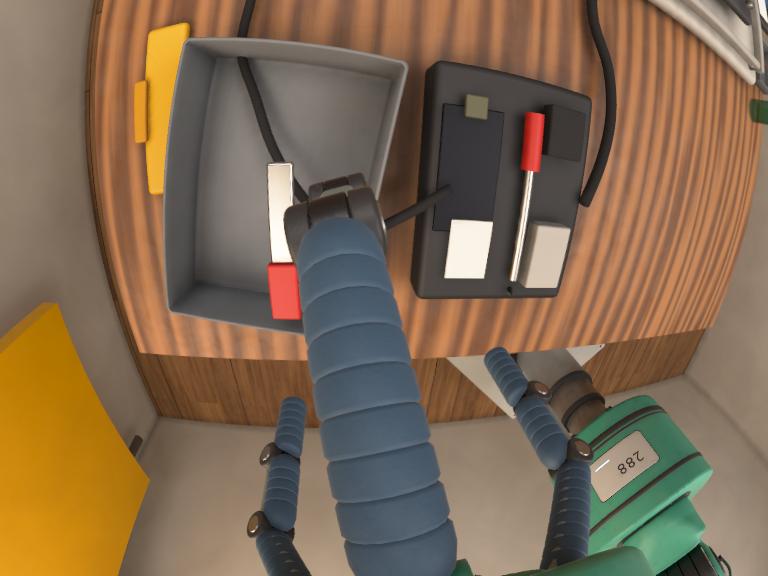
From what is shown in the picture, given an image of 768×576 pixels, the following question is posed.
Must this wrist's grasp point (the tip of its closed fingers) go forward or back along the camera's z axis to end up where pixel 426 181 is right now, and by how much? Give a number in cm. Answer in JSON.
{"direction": "forward", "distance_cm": 17.1}

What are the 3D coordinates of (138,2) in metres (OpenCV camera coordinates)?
(-0.320, -0.373, 0.233)

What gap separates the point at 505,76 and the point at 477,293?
26.1cm

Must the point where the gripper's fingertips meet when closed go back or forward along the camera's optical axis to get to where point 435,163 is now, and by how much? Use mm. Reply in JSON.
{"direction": "forward", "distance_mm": 158}

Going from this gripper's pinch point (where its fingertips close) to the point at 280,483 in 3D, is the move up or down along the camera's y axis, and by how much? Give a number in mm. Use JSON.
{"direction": "down", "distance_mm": 66}

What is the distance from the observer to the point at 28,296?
632 mm

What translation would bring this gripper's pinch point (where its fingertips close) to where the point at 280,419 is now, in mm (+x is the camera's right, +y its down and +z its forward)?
(-56, 49, -4)

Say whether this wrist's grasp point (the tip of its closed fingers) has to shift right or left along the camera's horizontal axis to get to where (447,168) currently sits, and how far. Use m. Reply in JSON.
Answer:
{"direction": "right", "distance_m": 0.068}

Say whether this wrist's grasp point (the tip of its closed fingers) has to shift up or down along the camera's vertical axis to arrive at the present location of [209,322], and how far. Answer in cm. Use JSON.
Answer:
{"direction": "down", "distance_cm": 2.7}

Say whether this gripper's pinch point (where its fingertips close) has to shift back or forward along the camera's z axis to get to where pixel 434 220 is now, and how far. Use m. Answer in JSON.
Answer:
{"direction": "forward", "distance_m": 0.180}

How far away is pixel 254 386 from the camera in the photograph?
4.595 feet

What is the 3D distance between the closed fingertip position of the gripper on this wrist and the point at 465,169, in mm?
235

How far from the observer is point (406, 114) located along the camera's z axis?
1.165ft

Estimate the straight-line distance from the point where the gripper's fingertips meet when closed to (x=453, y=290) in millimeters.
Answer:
242

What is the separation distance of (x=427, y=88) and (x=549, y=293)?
305 millimetres

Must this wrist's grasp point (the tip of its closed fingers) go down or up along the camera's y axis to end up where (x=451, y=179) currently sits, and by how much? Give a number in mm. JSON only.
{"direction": "up", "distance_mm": 139}

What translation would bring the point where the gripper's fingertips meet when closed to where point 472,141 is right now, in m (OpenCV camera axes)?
(0.095, -0.178, 0.145)

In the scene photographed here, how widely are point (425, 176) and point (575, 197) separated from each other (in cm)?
19.7

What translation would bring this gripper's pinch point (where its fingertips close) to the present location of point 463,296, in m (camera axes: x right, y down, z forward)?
(0.100, -0.014, 0.232)

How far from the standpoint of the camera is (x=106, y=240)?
102.7 cm
